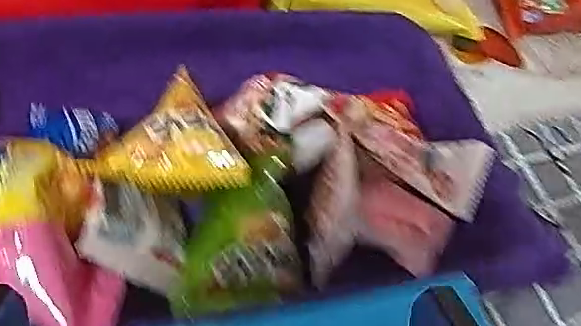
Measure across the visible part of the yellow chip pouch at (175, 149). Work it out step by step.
Real size ≈ 4.7 cm
Edge pixels: (128, 180), (217, 123)
Apparent size = √((217 − 128)² + (180 − 123)²) = 106 px
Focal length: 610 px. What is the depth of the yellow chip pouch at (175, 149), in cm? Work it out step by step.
Depth = focal length × real size / apparent size = 610 × 4.7 / 106 = 27.0 cm
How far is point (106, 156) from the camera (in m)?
0.272
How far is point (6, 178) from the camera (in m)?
0.239
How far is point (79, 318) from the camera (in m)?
0.226
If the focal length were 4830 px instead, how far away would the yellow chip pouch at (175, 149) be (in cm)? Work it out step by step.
Depth = focal length × real size / apparent size = 4830 × 4.7 / 106 = 214.2 cm
